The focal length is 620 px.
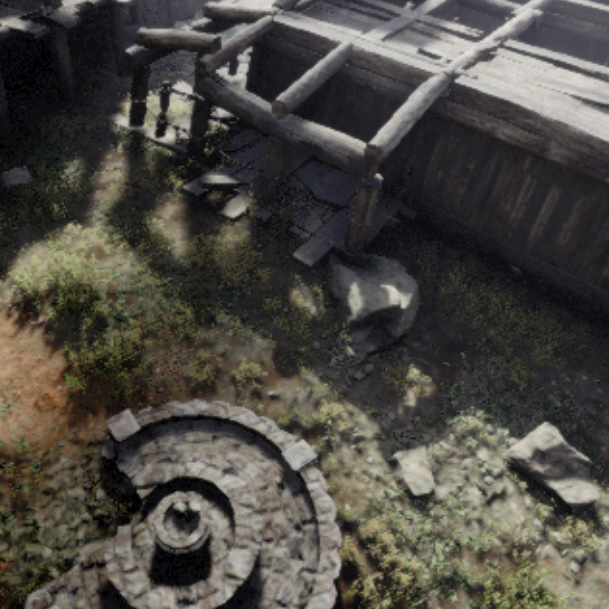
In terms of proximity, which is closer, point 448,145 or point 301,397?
point 301,397

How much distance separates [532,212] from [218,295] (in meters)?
6.45

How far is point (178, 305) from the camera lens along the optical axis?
11.9 m

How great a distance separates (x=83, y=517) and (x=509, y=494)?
20.9ft

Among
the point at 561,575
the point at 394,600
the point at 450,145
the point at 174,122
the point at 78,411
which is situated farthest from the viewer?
the point at 174,122

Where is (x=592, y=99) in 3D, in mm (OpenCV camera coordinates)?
(5493, -3976, 11741)

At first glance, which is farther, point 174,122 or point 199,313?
point 174,122

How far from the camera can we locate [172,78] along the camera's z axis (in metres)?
19.2

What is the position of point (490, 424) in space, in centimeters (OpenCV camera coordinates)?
(305, 190, 1105)

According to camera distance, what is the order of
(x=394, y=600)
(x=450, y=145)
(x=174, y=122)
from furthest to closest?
(x=174, y=122) → (x=450, y=145) → (x=394, y=600)

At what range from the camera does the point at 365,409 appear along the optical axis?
1098 centimetres

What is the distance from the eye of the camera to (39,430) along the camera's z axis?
10.0 m

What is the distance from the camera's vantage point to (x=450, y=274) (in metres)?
12.2

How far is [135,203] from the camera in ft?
44.9

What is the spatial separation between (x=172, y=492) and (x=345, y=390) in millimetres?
3507

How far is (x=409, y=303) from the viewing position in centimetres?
1170

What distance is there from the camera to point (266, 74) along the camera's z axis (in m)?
14.5

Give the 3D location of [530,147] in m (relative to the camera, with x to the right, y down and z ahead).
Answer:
(4.23, -3.00, 11.59)

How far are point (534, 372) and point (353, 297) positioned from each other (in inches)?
137

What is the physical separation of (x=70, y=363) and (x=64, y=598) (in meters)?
3.62

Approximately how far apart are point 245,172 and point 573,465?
8756 millimetres

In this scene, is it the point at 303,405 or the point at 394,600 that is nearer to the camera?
the point at 394,600

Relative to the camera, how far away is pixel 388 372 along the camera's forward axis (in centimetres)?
1130
